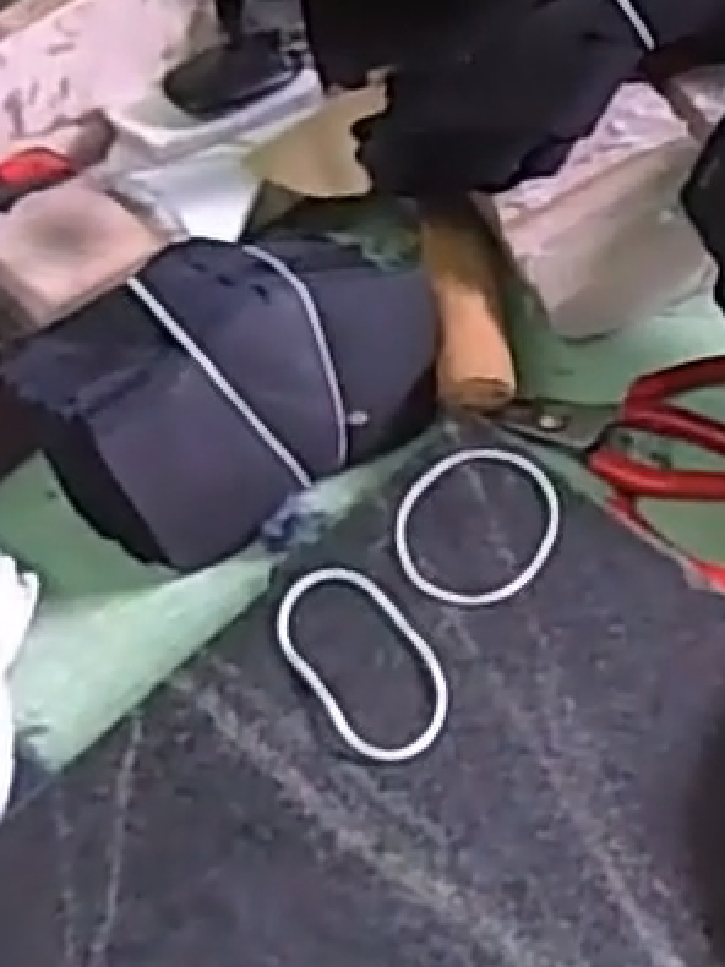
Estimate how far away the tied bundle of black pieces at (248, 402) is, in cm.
52.7
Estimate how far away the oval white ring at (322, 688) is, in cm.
47.0
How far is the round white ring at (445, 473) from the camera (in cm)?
50.5
